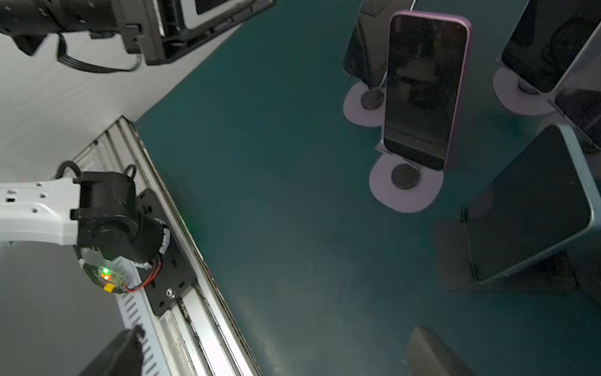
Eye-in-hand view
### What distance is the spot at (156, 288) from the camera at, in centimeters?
The depth is 48.4 cm.

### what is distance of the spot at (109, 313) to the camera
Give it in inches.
I'd say 19.7 in.

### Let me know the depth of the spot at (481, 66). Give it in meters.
Depth: 0.474 m.

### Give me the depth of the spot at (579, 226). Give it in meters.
About 0.218 m from the camera.

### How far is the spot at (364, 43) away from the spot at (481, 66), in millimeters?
About 171 mm.

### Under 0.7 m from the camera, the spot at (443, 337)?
yes

